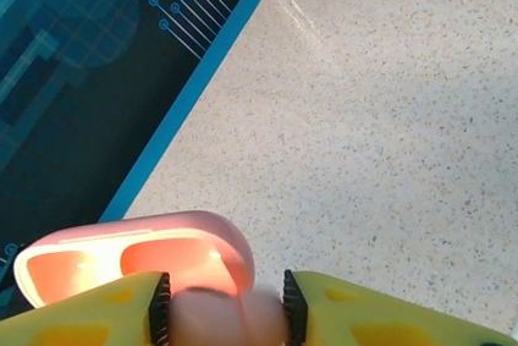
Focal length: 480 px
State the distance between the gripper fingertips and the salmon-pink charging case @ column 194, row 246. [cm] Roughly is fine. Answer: 1 centimeter.
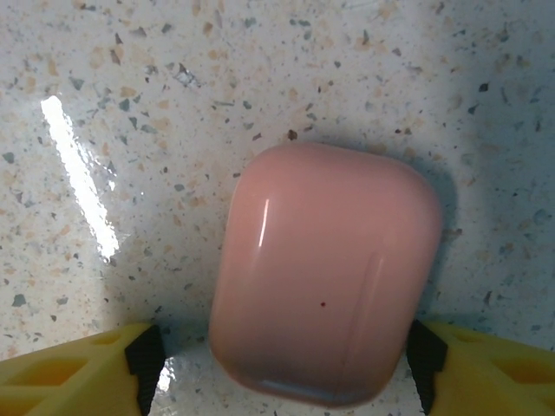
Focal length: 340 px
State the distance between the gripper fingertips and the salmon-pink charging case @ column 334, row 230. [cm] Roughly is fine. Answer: 4 centimeters.
